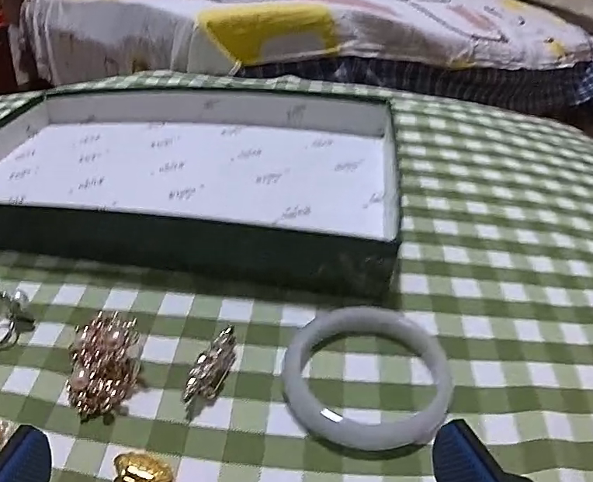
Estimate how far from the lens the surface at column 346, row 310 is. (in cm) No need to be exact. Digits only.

20

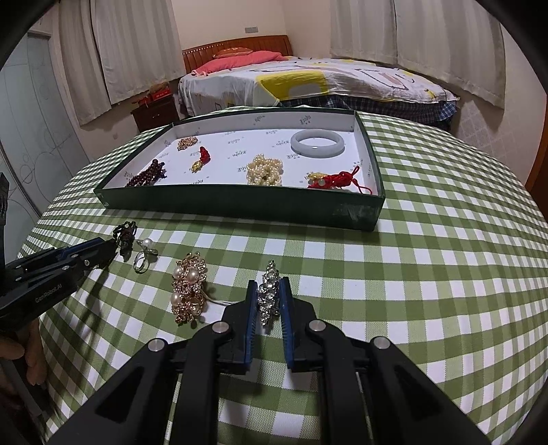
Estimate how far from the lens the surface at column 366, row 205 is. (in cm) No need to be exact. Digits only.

13

